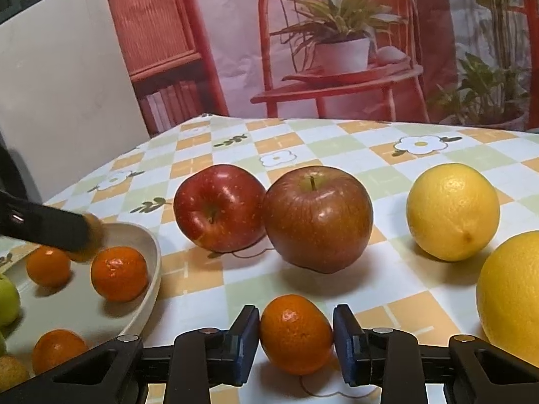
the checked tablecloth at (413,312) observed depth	18.6 centimetres
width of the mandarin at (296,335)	2.8 centimetres
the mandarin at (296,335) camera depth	14.0 centimetres
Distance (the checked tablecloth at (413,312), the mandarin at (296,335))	7.7 centimetres
